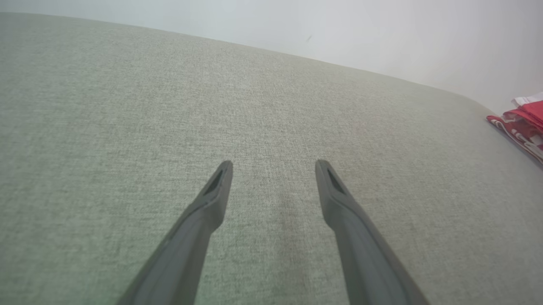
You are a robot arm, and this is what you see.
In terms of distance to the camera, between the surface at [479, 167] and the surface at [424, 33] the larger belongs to the surface at [424, 33].
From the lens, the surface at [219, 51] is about 0.26 m away.
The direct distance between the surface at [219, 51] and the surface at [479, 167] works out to 0.34 m.
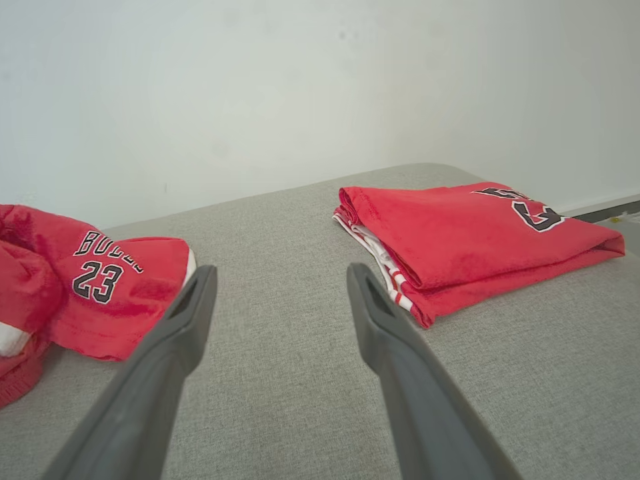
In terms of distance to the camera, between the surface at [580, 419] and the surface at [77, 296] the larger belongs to the surface at [77, 296].
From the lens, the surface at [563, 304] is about 0.25 m away.
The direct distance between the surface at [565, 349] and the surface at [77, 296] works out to 0.35 m.
